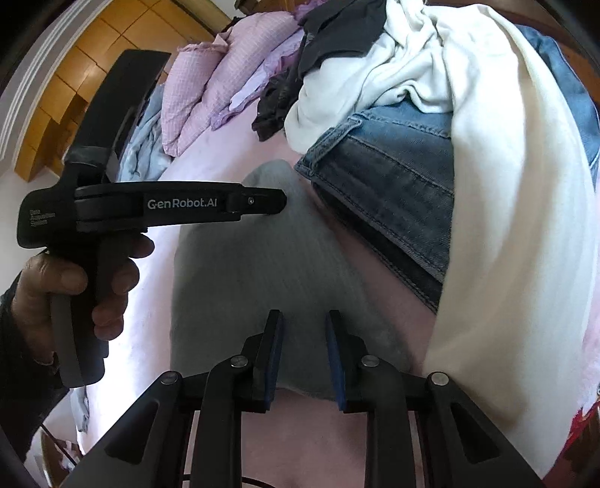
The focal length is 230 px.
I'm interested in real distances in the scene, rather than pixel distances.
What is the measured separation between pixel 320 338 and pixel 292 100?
0.312 meters

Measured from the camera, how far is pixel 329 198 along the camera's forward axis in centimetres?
14.8

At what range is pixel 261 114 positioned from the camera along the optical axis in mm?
300

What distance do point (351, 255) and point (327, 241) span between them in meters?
0.016

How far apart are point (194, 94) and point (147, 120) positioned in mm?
355

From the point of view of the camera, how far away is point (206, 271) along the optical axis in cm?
15.8

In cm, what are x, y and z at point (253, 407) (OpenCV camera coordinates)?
(-1.5, 4.7, 6.1)

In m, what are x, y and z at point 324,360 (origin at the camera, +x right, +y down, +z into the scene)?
(0.011, 0.048, 0.103)

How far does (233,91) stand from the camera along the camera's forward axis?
1.698 feet

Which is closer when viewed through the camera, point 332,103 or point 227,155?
point 332,103

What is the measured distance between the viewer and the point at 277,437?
0.097 metres

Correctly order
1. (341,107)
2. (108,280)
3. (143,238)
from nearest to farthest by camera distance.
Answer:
(108,280)
(143,238)
(341,107)

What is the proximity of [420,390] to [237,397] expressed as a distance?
60mm

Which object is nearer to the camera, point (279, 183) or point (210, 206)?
point (210, 206)

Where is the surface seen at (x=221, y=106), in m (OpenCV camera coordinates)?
(-0.237, -0.451, 0.545)

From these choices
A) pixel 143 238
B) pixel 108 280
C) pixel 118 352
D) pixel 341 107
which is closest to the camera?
pixel 108 280

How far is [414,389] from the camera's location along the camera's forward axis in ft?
0.202

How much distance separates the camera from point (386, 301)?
0.103 metres

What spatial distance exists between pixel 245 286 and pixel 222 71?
688 mm

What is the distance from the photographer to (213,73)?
0.503 meters

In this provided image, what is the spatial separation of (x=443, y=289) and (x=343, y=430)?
0.254ft

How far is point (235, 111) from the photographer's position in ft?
1.432

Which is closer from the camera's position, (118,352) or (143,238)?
(143,238)
